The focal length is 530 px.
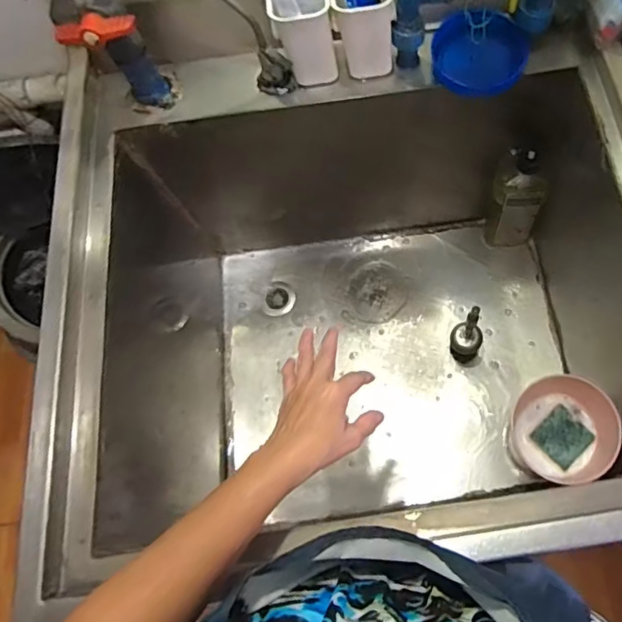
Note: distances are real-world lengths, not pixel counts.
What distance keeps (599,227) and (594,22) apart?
0.37m

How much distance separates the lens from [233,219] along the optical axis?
111.4cm

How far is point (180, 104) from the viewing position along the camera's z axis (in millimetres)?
760

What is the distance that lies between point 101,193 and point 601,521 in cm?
69.4

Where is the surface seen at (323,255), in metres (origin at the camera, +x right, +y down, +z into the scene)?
(0.034, -0.112, 1.075)

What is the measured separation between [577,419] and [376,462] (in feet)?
1.17

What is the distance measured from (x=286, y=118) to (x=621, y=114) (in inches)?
24.52

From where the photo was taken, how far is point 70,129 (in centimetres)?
74.3

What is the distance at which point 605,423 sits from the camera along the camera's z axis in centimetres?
71.1

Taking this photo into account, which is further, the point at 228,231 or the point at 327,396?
the point at 228,231

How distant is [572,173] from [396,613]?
845mm

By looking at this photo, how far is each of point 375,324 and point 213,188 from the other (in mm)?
408

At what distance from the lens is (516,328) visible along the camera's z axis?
0.95m

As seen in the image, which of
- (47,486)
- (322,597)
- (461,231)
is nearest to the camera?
(322,597)

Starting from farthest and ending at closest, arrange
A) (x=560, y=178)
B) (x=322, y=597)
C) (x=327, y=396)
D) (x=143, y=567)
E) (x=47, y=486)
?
1. (x=560, y=178)
2. (x=47, y=486)
3. (x=327, y=396)
4. (x=143, y=567)
5. (x=322, y=597)

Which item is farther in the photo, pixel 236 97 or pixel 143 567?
pixel 236 97

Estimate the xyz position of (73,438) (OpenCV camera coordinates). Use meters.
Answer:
(-0.242, 0.135, 0.615)

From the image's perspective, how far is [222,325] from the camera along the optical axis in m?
1.08

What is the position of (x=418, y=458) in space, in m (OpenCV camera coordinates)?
(0.198, 0.264, 0.920)

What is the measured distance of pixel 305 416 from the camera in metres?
0.50

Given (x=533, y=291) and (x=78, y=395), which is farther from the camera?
(x=533, y=291)

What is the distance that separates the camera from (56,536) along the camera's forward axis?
0.58 m

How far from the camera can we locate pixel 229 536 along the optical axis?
17.49 inches
